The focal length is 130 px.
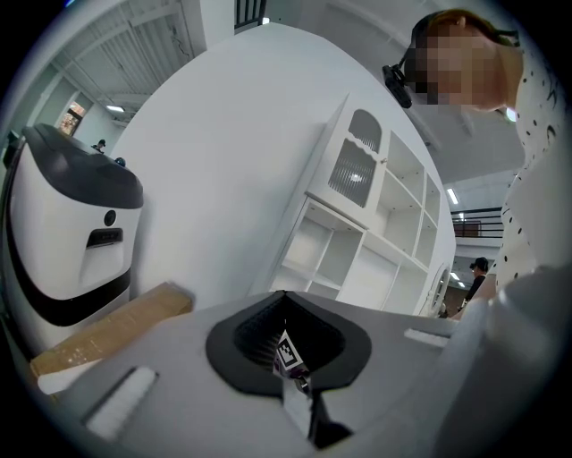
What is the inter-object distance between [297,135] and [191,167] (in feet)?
1.994

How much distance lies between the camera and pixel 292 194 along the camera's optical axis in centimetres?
68.1

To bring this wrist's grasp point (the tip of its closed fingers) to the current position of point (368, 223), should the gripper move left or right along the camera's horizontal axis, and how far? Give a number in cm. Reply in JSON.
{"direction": "right", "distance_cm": 30.8}

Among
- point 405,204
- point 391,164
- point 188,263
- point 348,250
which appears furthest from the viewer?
point 391,164

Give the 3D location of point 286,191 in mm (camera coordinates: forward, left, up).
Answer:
(677, -5, 172)

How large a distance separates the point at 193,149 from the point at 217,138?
0.479 feet

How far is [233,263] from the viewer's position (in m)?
0.624

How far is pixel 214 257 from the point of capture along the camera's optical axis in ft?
1.992

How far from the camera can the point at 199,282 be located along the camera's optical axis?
1.925 ft

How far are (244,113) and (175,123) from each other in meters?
0.435

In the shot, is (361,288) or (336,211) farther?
(361,288)

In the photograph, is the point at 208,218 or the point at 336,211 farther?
the point at 208,218

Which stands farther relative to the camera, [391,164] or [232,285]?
[391,164]

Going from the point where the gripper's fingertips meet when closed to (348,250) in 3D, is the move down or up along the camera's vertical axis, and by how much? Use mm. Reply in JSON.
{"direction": "down", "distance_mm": 52}

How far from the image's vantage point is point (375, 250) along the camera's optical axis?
740mm

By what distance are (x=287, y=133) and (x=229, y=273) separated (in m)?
0.819

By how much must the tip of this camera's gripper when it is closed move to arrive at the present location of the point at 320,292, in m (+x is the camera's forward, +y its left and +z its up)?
(0.444, -0.148, -0.249)

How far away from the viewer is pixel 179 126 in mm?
567

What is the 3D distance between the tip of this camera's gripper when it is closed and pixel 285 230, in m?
0.333

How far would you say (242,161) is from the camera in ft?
2.095

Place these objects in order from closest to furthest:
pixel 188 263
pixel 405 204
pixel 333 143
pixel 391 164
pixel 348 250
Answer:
1. pixel 333 143
2. pixel 348 250
3. pixel 188 263
4. pixel 405 204
5. pixel 391 164

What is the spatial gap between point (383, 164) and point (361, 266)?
59.6cm

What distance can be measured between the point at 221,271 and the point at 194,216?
0.989 feet

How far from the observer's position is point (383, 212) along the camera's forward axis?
79.5cm

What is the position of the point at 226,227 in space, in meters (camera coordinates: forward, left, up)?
(0.622, 0.285, -0.011)

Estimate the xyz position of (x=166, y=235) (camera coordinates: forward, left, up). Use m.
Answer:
(0.557, 0.607, -0.053)

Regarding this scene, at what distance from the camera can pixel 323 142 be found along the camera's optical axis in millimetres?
505
